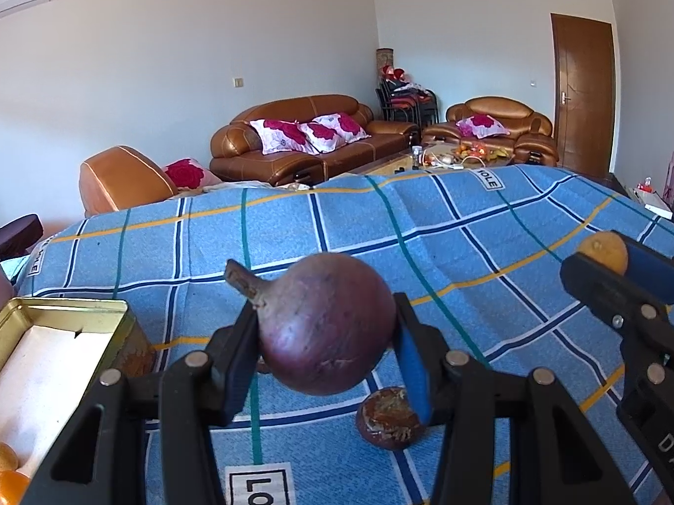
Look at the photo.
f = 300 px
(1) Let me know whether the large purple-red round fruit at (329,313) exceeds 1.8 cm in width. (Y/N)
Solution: Y
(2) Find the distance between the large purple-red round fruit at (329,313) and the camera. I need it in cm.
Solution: 8.5
